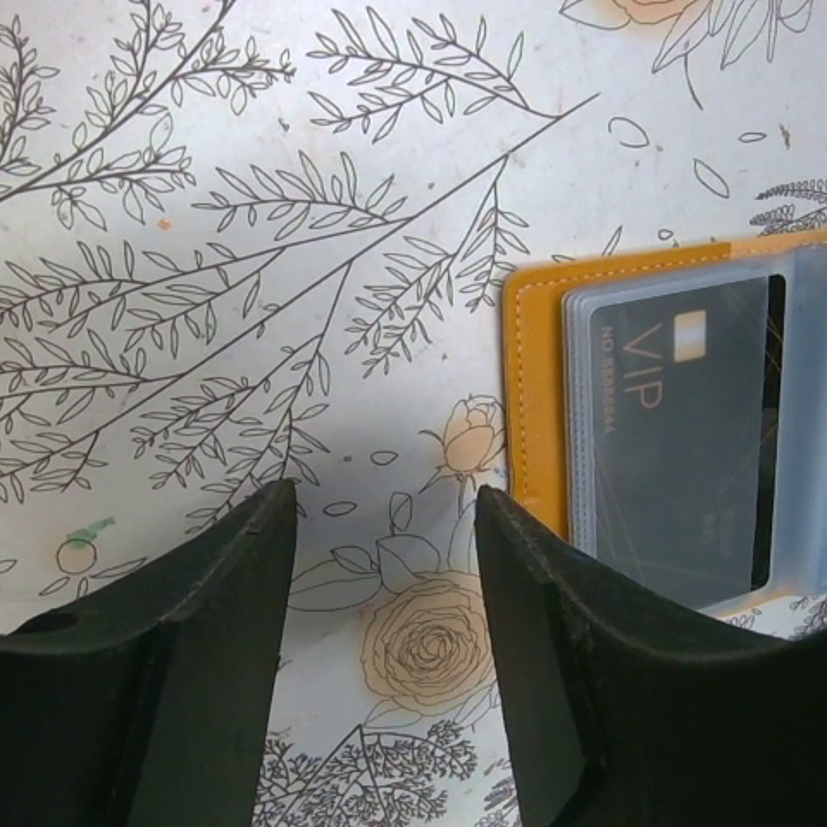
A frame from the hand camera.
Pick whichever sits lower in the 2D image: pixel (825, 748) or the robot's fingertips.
Pixel (825, 748).
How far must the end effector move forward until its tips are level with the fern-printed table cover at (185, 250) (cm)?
Roughly 2.8cm.
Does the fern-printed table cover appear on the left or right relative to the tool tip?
Left.
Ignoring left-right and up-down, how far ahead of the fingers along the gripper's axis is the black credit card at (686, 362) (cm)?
Roughly 2.8cm.
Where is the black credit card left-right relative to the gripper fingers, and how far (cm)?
Right: 7.0cm.
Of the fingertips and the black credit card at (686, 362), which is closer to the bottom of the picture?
The fingertips.
